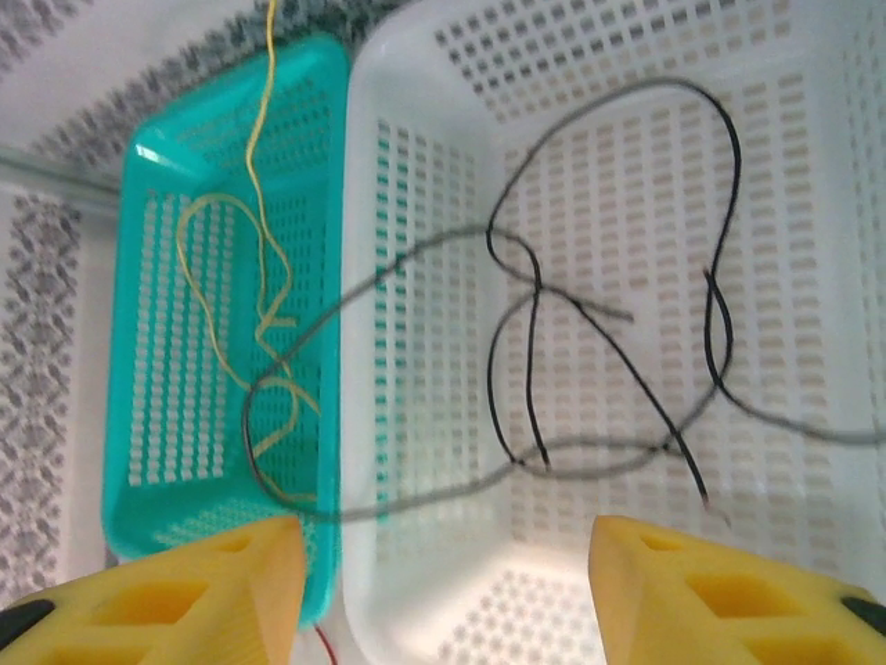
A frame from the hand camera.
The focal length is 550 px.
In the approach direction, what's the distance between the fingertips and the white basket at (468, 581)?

6.0 in

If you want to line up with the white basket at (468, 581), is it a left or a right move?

right

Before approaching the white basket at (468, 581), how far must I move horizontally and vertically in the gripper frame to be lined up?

0.6 in right, 7.5 in down

